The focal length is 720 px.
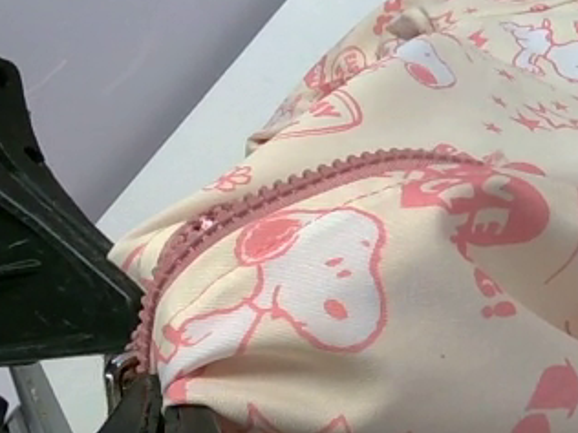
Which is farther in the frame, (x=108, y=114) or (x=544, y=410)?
(x=108, y=114)

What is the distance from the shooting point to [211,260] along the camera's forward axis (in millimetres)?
144

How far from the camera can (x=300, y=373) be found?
126 mm

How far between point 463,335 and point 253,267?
41 millimetres

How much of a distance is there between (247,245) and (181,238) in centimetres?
1.8

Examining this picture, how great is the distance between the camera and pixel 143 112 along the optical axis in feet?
2.728

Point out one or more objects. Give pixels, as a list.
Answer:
- slider (112, 384)

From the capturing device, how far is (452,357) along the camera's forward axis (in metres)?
0.132

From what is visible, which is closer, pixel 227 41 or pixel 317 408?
pixel 317 408

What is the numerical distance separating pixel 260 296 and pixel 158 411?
2.9 centimetres

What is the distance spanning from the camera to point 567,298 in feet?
0.529

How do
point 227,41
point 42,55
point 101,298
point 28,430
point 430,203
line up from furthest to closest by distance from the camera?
1. point 227,41
2. point 42,55
3. point 28,430
4. point 101,298
5. point 430,203

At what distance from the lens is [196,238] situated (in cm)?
15.0

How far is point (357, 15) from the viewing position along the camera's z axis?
2.341 feet

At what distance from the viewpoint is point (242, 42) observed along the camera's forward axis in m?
0.870

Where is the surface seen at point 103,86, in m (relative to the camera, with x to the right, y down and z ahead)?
(-0.207, -0.144, 0.802)

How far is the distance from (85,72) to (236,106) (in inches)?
7.06

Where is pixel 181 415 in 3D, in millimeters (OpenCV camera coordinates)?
(-18, 33, 115)
